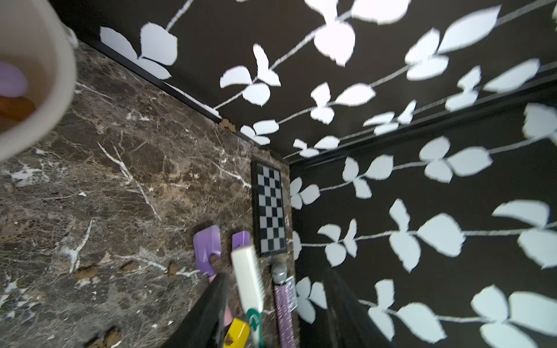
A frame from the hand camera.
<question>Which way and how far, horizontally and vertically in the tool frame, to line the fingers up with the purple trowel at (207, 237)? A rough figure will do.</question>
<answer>left 0.15 m; down 0.25 m</answer>
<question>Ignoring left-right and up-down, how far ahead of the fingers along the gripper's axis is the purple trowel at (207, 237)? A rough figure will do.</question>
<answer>0.27 m</answer>
